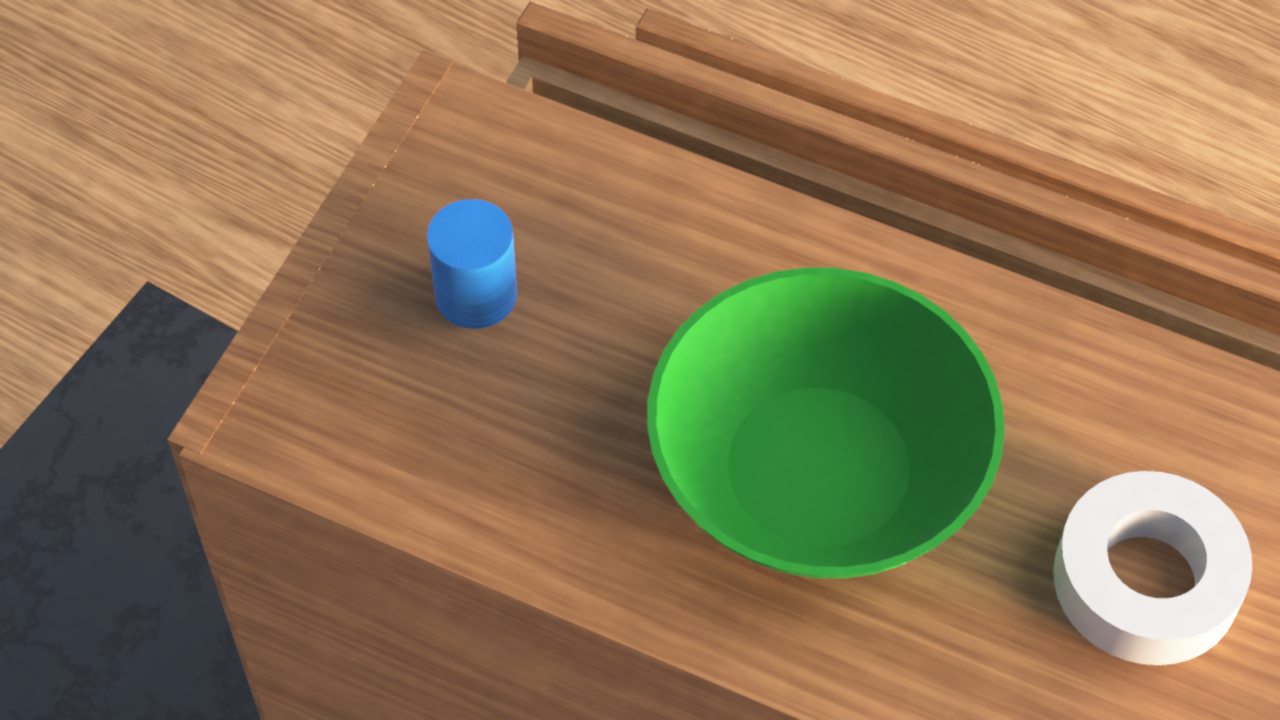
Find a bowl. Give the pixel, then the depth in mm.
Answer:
(825, 422), 807 mm

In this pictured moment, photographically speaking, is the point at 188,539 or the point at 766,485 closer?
the point at 766,485

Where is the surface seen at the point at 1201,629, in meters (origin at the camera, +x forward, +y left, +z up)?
(0.750, -0.177, -0.085)

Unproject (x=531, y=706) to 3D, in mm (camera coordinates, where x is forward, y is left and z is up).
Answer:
(848, 39, -123)

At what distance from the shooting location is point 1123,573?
781 mm

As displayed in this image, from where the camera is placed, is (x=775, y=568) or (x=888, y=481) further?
(x=888, y=481)

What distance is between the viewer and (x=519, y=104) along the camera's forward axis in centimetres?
88.3

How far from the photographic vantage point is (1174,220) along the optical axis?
1.025m

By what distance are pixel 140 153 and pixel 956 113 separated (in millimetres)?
915

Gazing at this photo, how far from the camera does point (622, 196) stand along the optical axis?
86.1 cm

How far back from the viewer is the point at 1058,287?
2.932ft

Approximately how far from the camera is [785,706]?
756 millimetres

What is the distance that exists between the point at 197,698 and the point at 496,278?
70.2 cm

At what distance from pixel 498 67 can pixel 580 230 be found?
188.9 cm

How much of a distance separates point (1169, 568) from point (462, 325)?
0.833ft

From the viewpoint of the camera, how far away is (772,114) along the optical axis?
0.900 m

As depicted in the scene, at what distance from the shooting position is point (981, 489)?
755 mm

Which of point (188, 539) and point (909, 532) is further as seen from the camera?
point (188, 539)
